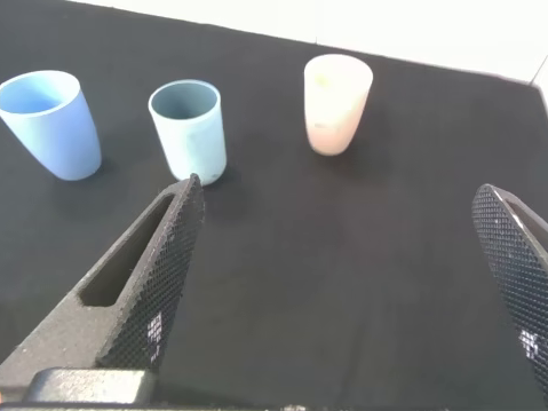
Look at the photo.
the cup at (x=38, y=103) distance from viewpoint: 40.2 cm
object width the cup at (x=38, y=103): 7.8 cm
